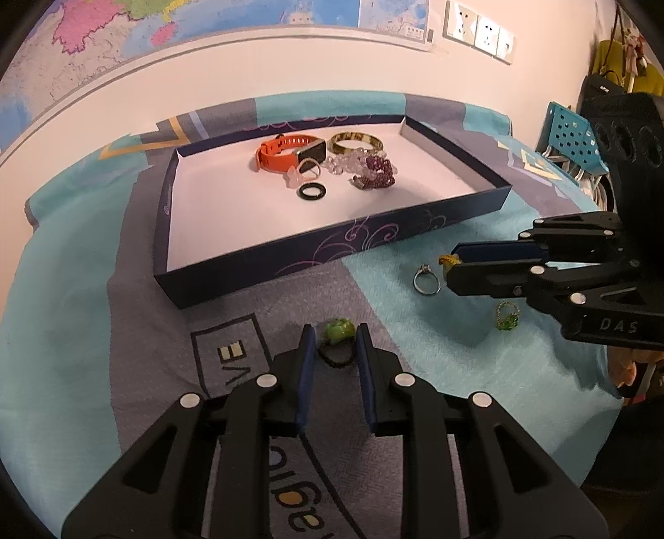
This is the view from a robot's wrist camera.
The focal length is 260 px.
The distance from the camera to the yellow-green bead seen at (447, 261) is 130 millimeters.
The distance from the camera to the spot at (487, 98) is 423 millimeters.
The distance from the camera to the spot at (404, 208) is 153 millimeters.
